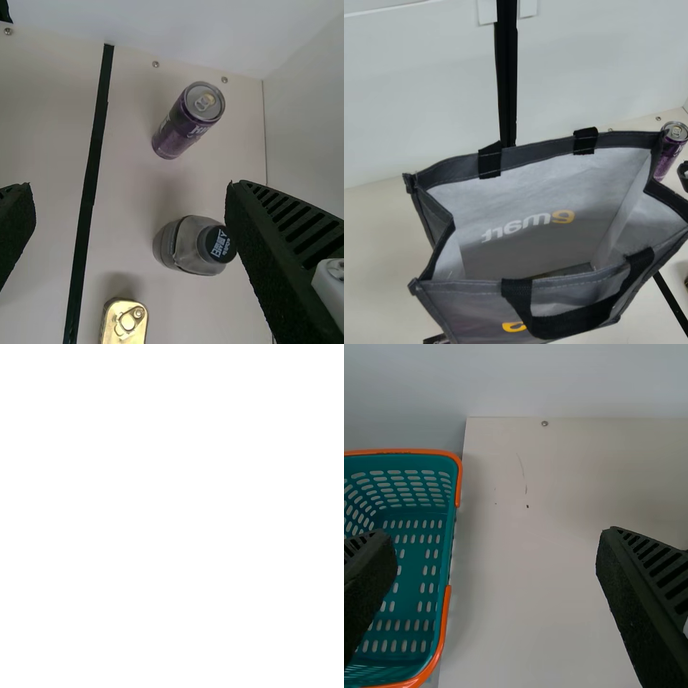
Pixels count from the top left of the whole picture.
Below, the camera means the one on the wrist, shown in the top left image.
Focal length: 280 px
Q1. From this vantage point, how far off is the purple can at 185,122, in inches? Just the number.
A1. 13.8

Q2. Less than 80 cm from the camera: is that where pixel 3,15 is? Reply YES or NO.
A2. YES

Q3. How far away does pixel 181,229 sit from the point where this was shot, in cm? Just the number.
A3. 33.0

